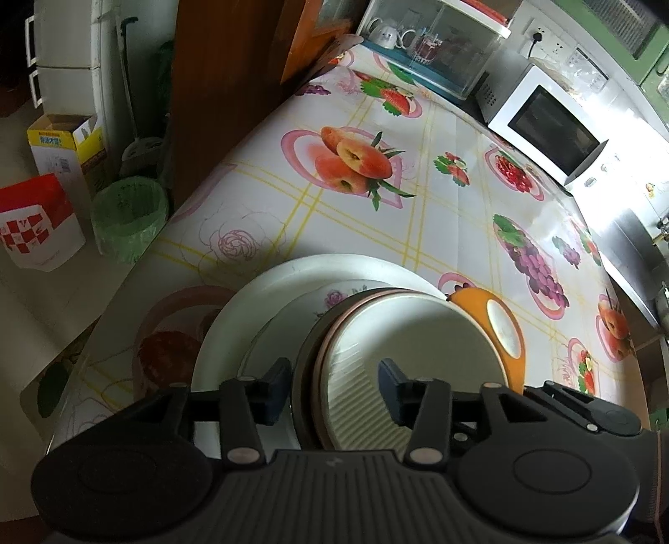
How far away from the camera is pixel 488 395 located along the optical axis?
85mm

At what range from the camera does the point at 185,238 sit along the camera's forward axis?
9.25 inches

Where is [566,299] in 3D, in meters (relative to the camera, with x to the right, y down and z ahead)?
(0.379, 0.015, 0.406)

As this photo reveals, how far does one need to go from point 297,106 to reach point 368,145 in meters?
0.12

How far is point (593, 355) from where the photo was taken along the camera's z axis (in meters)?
0.37

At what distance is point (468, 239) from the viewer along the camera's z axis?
0.37 m

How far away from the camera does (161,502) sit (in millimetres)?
41

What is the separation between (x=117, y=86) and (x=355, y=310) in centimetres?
116.3

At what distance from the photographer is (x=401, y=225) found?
338 millimetres

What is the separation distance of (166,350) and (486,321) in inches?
8.31

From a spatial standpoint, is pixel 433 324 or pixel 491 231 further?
pixel 491 231

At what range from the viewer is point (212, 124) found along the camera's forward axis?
1.936ft

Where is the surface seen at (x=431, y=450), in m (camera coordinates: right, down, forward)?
(0.022, 0.036, 0.061)

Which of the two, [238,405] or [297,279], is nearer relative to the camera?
[238,405]

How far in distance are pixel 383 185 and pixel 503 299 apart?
20.3 cm

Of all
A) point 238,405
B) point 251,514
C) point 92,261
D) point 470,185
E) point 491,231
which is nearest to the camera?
point 251,514

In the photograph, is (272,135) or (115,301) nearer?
(115,301)

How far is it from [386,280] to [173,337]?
166 mm

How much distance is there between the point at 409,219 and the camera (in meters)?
0.35

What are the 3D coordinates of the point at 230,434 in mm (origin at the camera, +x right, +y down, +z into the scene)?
(-25, 35, 68)

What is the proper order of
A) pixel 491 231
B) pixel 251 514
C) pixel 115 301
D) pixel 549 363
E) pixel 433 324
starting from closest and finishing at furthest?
pixel 251 514 → pixel 433 324 → pixel 115 301 → pixel 549 363 → pixel 491 231

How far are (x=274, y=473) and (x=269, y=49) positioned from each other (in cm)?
59.7

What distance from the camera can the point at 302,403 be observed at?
12.7 centimetres
